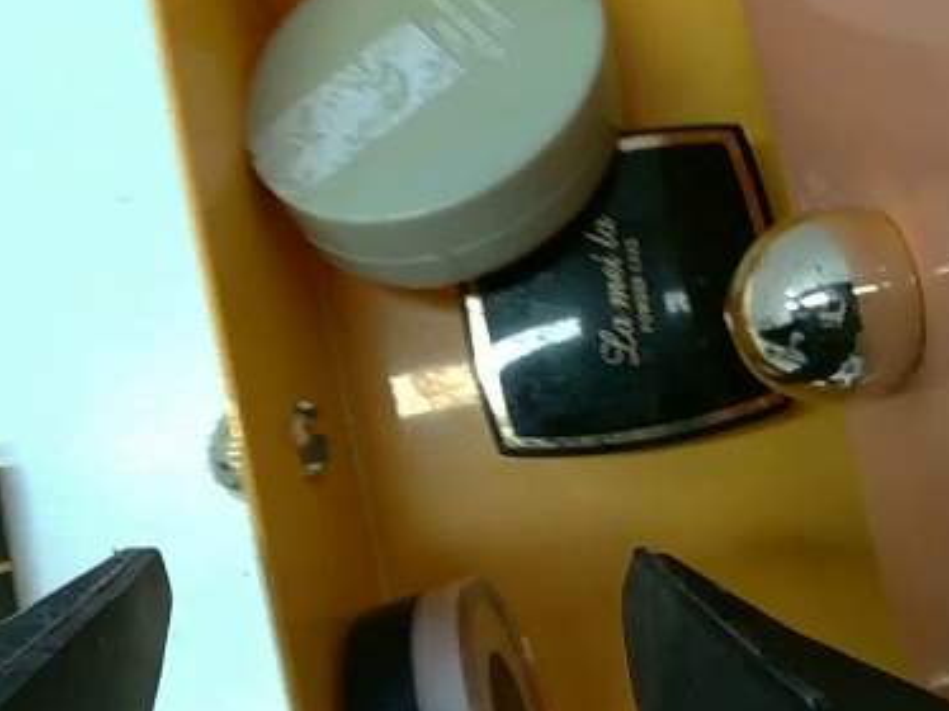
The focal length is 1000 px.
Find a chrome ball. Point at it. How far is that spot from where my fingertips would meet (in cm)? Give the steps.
Where the fingertips would meet: pixel (389, 570), depth ≈ 14.9 cm
Chrome ball: pixel (823, 305), depth ≈ 13.1 cm
Ahead = object depth - fingertip depth = 13.1 - 14.9 = -1.8 cm
Right of the fingertips ≈ 5.7 cm
Down from the fingertips ≈ -3.7 cm
Total distance = sqrt(ahead^2 + right^2 + down^2) = sqrt((-1.8)^2 + 5.7^2 + (-3.7)^2) = 7.0 cm
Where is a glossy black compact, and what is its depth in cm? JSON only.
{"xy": [615, 346], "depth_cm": 20.7}
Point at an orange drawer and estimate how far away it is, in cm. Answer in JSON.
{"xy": [300, 666], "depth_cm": 17.5}
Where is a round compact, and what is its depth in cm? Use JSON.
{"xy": [430, 102], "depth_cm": 19.0}
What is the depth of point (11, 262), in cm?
36.8
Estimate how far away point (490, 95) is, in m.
0.187
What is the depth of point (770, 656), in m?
0.098
